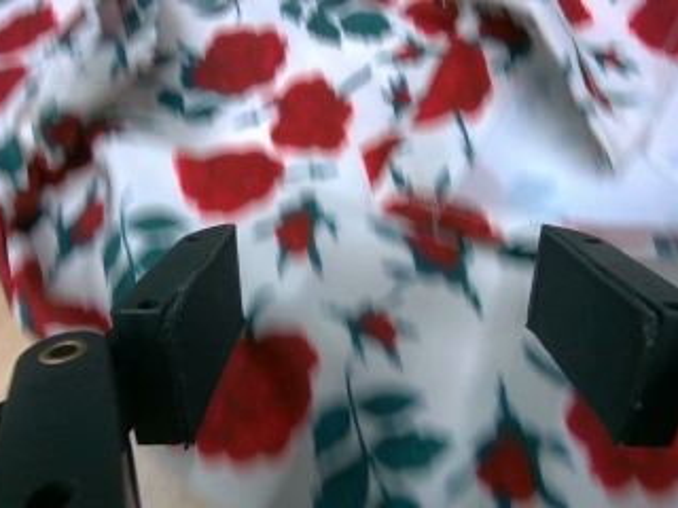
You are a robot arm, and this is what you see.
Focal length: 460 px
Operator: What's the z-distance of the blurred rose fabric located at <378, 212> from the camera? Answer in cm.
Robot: 12.4 centimeters.
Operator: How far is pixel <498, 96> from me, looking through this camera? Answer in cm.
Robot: 13.6 centimeters.
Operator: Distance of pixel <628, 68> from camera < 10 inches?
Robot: Yes.
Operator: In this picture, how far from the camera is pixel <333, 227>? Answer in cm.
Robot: 12.3 centimeters.
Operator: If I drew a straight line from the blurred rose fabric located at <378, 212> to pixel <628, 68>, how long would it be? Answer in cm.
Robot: 8.9 centimeters.
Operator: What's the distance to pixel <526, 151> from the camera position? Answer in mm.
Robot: 129 millimeters.
